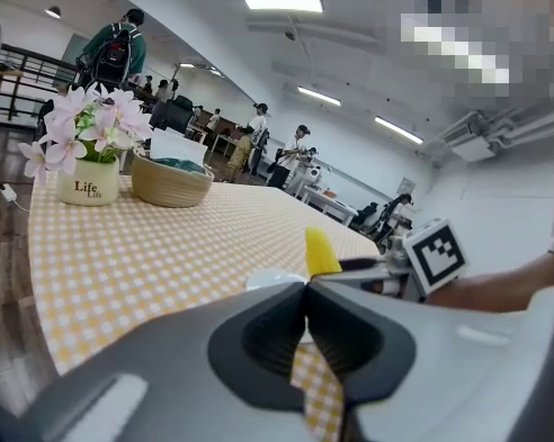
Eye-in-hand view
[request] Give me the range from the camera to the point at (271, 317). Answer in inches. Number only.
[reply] 3.4
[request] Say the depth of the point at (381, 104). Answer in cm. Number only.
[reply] 304.5
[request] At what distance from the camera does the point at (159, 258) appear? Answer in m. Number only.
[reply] 0.236
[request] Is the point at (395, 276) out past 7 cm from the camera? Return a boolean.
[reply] True
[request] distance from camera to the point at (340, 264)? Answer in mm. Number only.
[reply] 257
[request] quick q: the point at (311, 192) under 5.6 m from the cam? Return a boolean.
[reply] True
